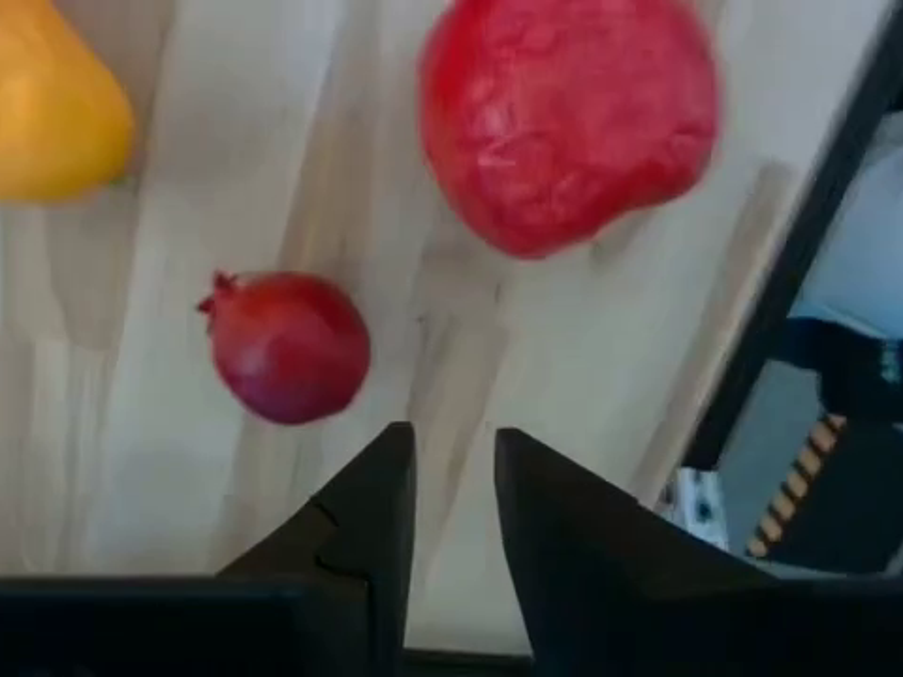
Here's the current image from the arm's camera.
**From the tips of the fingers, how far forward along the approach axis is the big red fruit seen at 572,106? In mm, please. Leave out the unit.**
50

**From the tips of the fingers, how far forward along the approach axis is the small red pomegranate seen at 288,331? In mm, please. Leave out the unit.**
65

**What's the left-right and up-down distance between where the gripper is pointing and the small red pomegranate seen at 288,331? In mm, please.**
42 to the left, 0 up

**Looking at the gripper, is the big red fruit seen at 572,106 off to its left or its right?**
right

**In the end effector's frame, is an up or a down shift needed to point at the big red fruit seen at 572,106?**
up

